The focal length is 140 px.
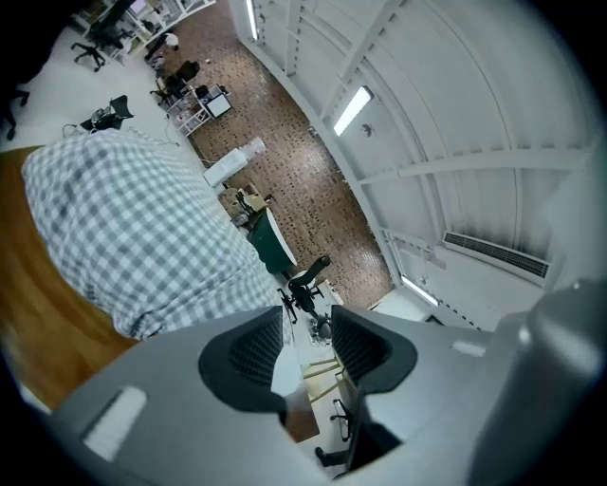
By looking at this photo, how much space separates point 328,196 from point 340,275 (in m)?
2.151

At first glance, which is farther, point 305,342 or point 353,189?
point 353,189

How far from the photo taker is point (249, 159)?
8.766ft

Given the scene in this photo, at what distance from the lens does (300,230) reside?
3274 millimetres

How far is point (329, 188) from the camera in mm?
3168

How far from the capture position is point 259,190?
2879 millimetres

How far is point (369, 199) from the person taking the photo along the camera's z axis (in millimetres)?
3389

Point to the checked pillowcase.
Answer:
(122,217)

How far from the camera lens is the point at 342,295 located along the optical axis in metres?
4.040

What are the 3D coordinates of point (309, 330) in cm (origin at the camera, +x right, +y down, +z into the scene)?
(5.9, 195.0, 266.2)

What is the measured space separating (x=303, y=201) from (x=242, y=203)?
1.302 meters

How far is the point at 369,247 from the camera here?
12.517 ft

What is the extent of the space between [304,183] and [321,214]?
775 millimetres

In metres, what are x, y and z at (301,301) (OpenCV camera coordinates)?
(-0.089, 1.013, 2.131)

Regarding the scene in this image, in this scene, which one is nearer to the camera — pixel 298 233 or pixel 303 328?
pixel 303 328

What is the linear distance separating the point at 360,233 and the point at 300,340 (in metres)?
2.822

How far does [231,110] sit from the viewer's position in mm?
2297
